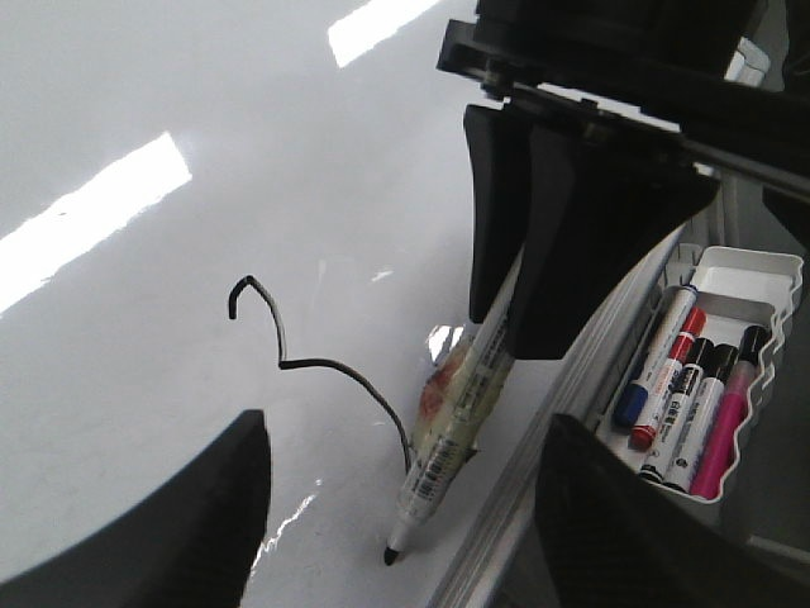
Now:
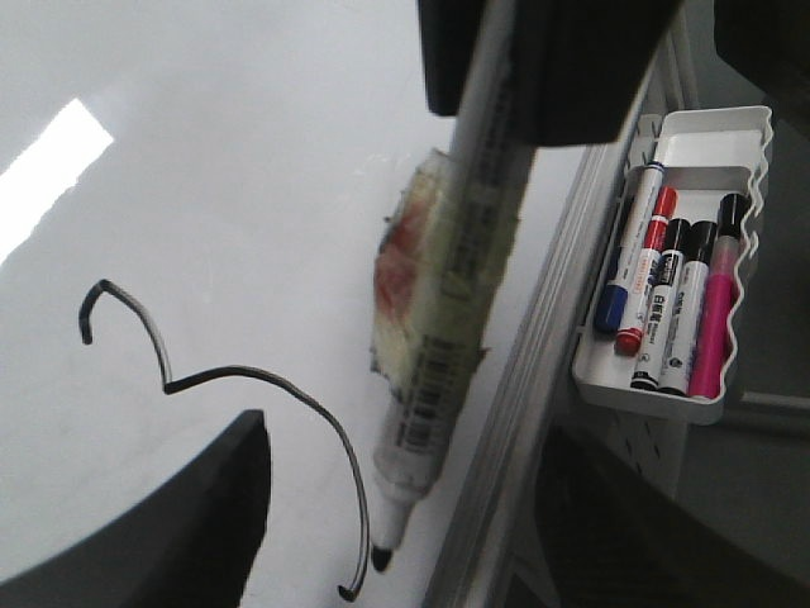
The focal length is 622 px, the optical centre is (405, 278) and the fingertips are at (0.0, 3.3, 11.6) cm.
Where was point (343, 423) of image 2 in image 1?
[403, 423]
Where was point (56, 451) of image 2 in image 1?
[198, 390]
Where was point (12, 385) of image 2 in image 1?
[176, 335]
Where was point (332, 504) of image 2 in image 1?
[385, 485]
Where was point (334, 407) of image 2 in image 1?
[397, 409]
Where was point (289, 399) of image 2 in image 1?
[366, 395]
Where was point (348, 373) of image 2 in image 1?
[409, 385]
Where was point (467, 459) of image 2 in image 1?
[494, 478]
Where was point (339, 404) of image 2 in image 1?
[400, 408]
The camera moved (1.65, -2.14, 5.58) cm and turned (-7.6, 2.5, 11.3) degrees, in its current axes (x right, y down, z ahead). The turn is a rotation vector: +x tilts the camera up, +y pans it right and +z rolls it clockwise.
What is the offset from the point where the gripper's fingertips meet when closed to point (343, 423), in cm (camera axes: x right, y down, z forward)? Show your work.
In image 1: (403, 423)
Lens distortion: small
Without the rotation = (403, 423) rotated by (7.6, -2.5, -11.3) degrees = (396, 339)
Shift in y = 339 - 423 = -84 px
Pixels from centre = 339 - 278 = 61 px
Depth = (focal length * move down - pixels from centre * move ahead) / shift = (622 * (-2.14) - 61 * 5.58) / (-84) = (-1331.08 - 340.38) / (-84) = -1671.46 / (-84) = 19.9 cm
Right of the camera = (x - centre x) * depth / focal length = (343 - 405) * 19.9 / 622 = -2.0 cm
Down from the camera = (y - centre y) * depth / focal length = (423 - 278) * 19.9 / 622 = 4.6 cm
Offset = (right, down, depth) - fingertips = (-2.0, 4.6, 19.9) - (0.0, 3.3, 11.6) = (-2.0, 1.3, 8.3) cm
Is that point where the fingertips would close? no
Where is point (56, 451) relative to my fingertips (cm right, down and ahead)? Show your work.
In image 1: (198, 390)
Lens distortion: small
Without the rotation = (198, 390) rotated by (7.6, -2.5, -11.3) degrees = (190, 349)
Shift in x = 190 - 56 = 134 px
Pixels from centre = 190 - 405 = -215 px
Depth = (focal length * move right - pixels from centre * move ahead) / shift = (622 * 1.65 - (-215) * 5.58) / 134 = (1026.3 - (-1199.7)) / 134 = 2226 / 134 = 16.6 cm
Right of the camera: about -9.2 cm
Down from the camera: about 4.5 cm
Offset = (right, down, depth) - fingertips = (-9.2, 4.5, 16.6) - (0.0, 3.3, 11.6) = (-9.2, 1.2, 5.0) cm
Is that point where the fingertips would close? no
